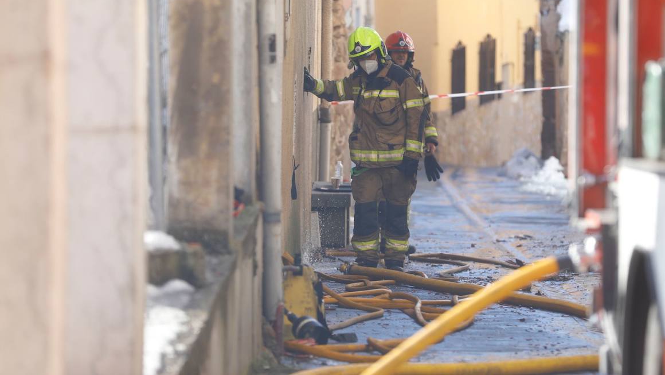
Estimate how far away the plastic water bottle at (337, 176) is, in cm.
2204.7
